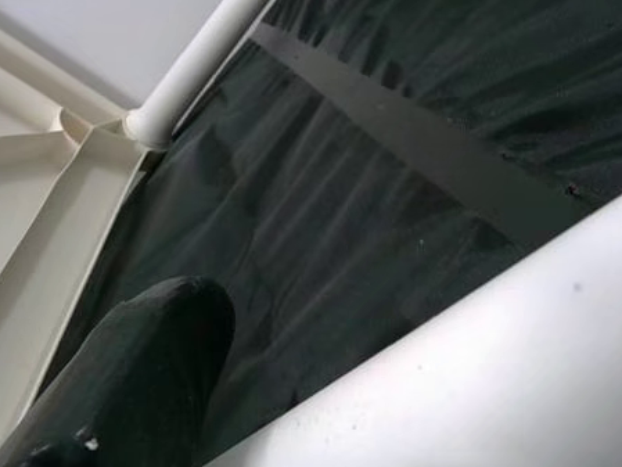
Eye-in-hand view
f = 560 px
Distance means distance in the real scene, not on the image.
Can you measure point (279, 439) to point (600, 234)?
Around 4.9 cm, point to point.
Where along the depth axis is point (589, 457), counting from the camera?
The depth is 5.9 cm.
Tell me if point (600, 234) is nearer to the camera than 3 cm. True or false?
false
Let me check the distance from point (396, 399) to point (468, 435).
roughly 1.0 cm
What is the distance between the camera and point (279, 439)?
7.6 cm.
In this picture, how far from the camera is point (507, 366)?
6.6 cm or so.
